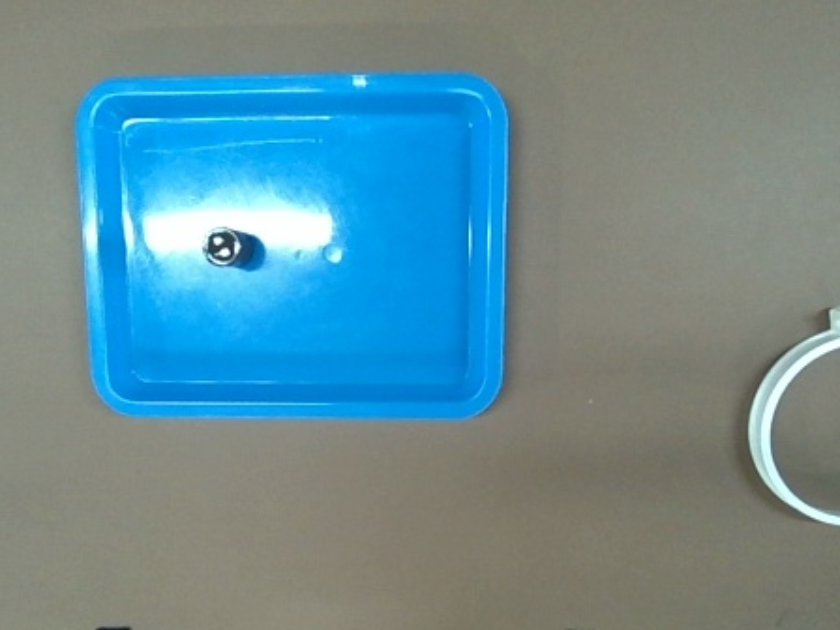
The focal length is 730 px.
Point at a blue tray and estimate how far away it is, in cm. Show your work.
Location: (295, 233)
Opposite edges: (85, 245), (505, 245)
Size in pixels = 505 - 85 = 420 px
Actual size: about 33.1 cm
Distance from the camera = focal length * actual size / size in pixels = 730 * 33.1 / 420 = 57.5 cm
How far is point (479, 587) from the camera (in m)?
0.638
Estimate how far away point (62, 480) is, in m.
0.635
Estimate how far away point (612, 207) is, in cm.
58.0
